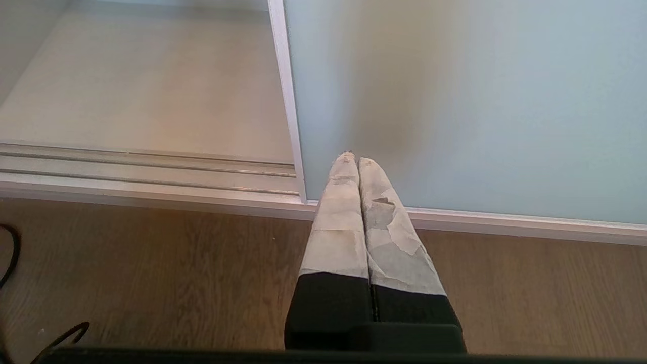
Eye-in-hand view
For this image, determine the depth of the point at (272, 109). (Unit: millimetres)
About 785 millimetres
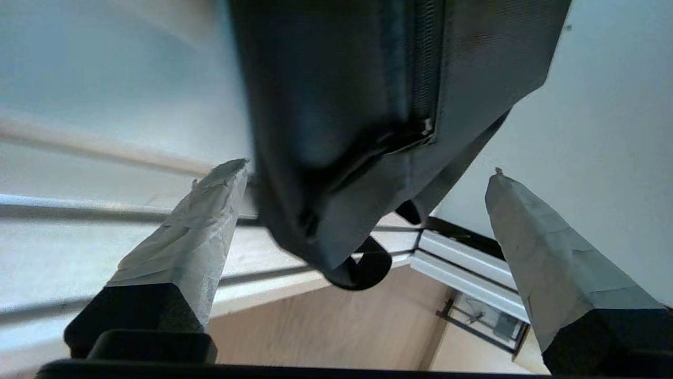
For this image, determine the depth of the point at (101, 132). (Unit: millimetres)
About 145 millimetres
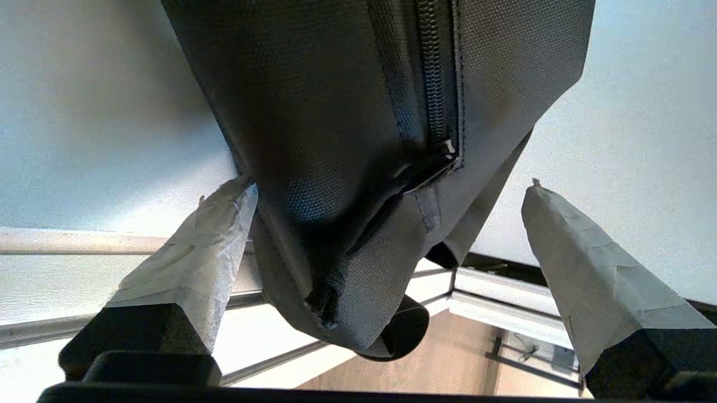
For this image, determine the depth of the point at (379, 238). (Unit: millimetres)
About 145 millimetres
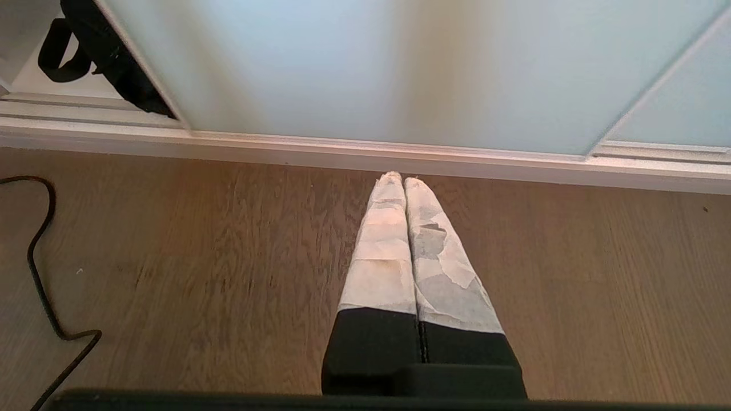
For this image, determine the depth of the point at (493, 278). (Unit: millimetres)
About 725 millimetres
